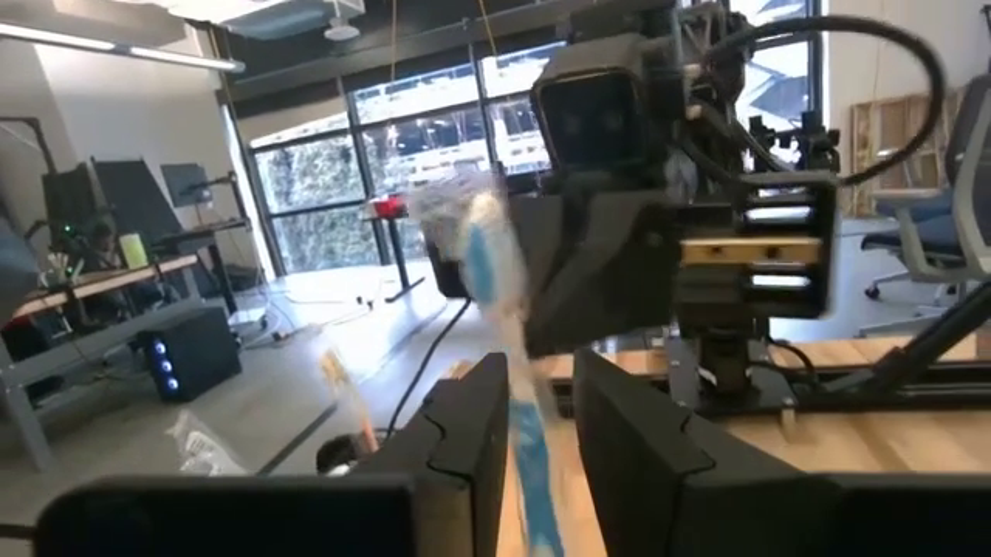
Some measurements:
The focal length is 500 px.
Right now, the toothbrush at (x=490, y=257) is 4.2 centimetres from the gripper tips.
